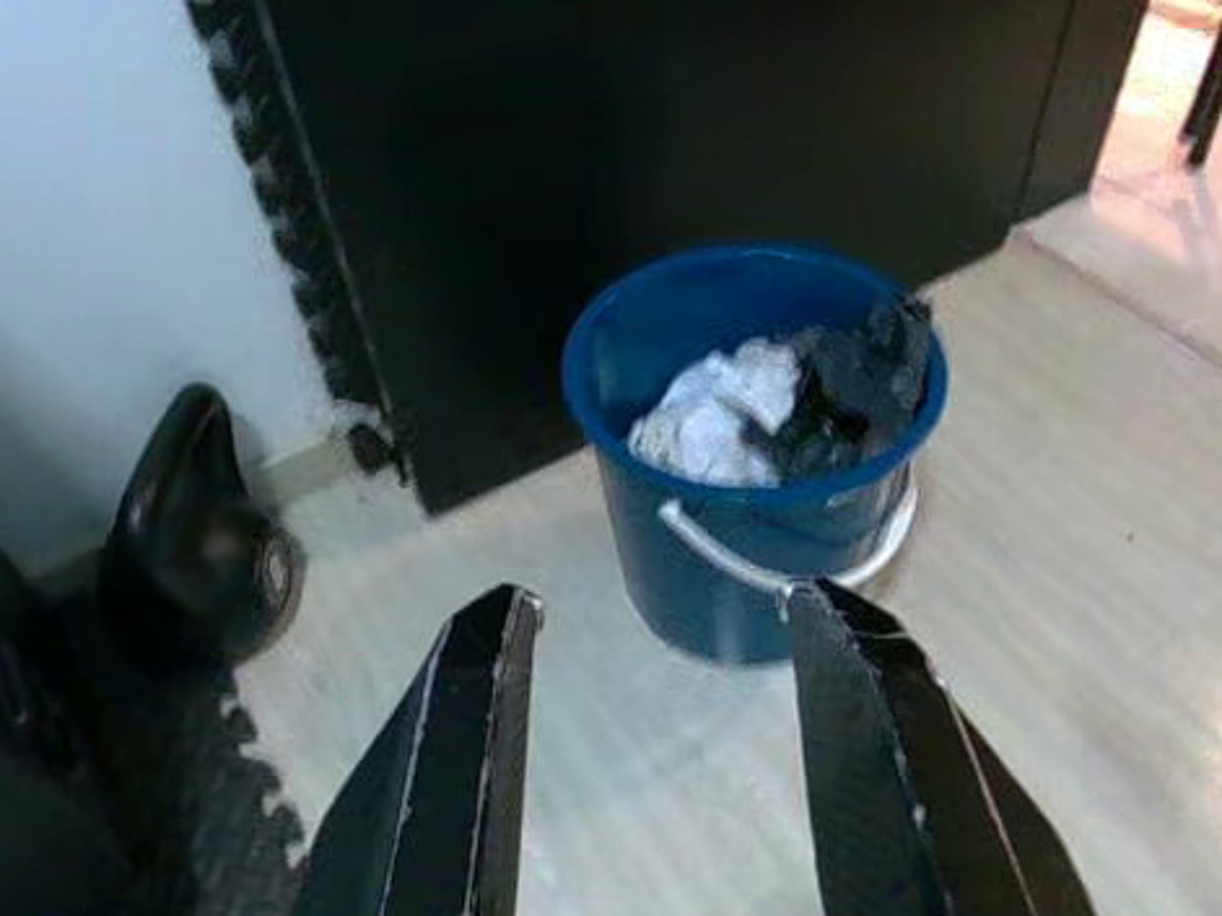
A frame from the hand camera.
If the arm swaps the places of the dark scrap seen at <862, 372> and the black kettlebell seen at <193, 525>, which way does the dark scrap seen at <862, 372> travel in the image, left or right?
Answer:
Left.
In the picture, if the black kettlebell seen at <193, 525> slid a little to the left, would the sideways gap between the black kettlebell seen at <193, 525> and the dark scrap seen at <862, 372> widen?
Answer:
Yes.
